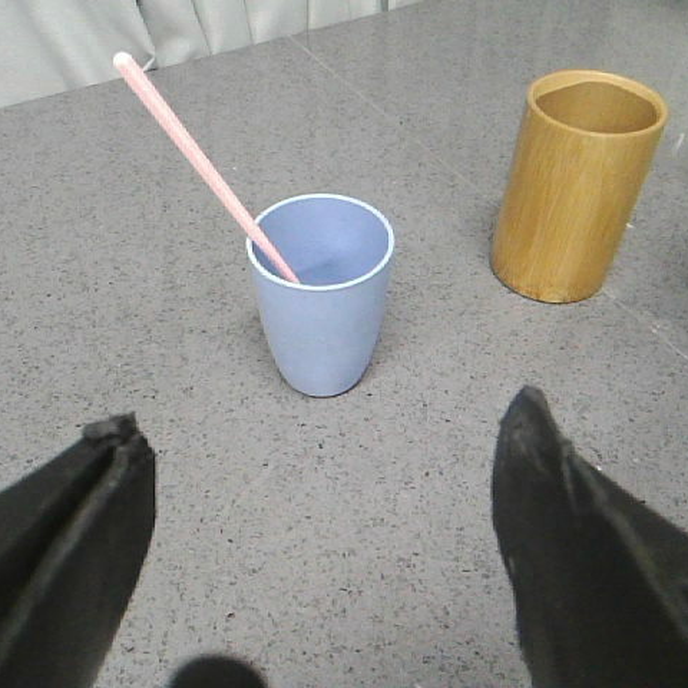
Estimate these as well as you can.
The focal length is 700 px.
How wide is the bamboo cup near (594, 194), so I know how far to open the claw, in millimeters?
77mm.
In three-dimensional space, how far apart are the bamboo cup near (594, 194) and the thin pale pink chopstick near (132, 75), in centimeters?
27.2cm.
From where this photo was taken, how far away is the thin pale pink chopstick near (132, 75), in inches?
11.1in.
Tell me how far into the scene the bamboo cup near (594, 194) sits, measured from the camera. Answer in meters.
0.419m.
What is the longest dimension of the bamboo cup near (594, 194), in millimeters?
149mm.
